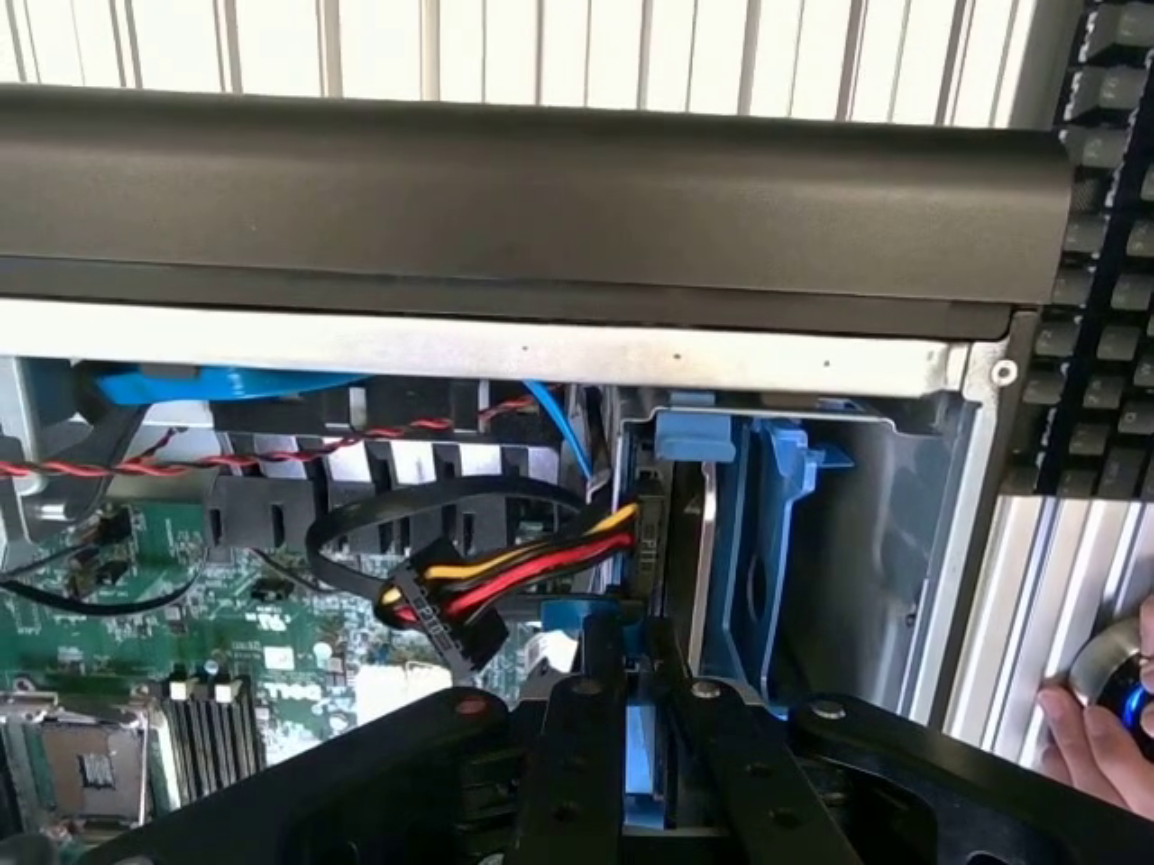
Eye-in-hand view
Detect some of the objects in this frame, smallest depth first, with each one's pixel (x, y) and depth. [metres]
blue plastic drive bracket: [702, 437]; 0.149 m
blue plastic drive bracket: [774, 467]; 0.183 m
blue flat cable: [543, 395]; 0.191 m
green motherboard: [318, 665]; 0.334 m

